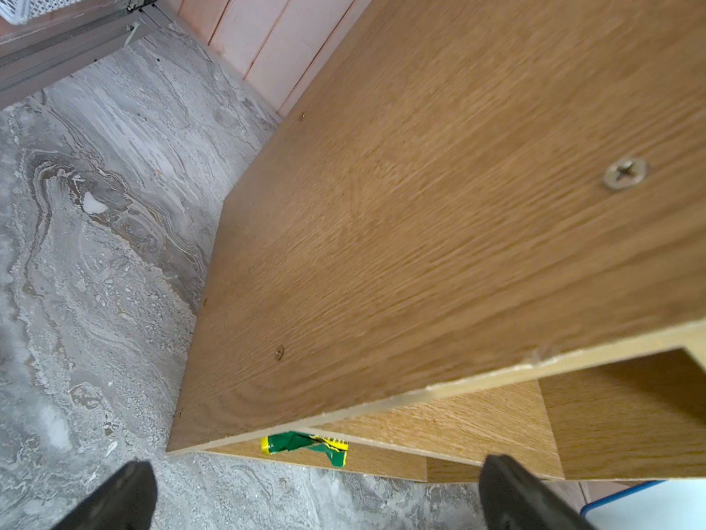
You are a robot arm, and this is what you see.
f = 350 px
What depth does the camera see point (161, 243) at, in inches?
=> Roughly 12.9 inches.
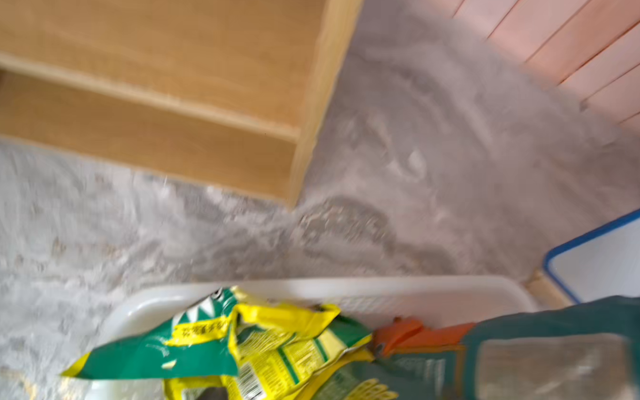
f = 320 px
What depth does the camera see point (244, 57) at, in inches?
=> Roughly 9.0 inches.
